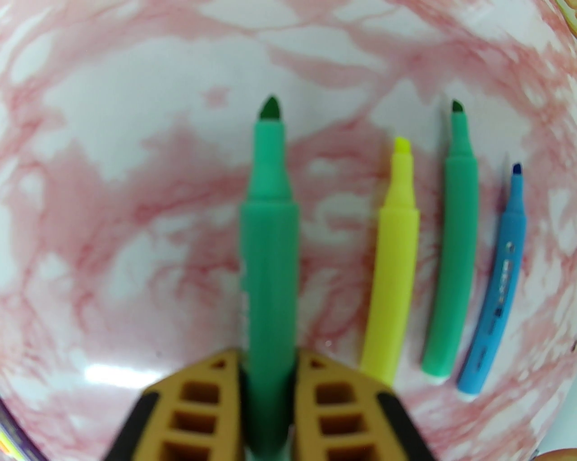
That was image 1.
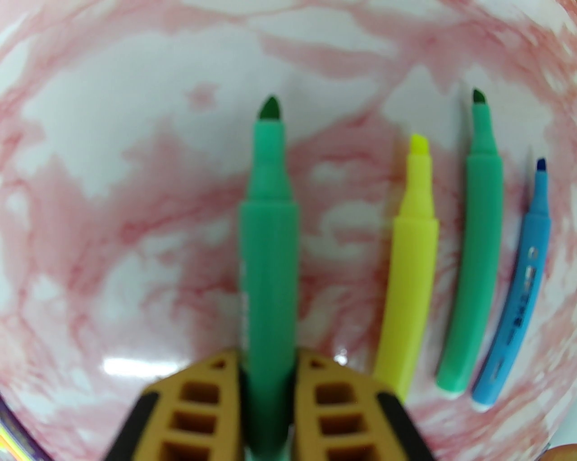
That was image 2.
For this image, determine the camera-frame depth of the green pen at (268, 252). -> About 0.069 m.
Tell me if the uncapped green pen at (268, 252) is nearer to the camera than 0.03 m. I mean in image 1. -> Nope.
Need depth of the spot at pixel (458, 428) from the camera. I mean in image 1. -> About 0.118 m.
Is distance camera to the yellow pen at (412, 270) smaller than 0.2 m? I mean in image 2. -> Yep.
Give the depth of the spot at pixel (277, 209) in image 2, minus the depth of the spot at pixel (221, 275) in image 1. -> -0.033 m.
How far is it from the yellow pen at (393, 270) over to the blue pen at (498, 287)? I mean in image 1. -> About 0.066 m.
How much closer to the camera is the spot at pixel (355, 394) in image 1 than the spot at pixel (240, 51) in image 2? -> 0.022 m.
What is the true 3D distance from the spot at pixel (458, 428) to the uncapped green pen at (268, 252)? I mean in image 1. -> About 0.177 m.
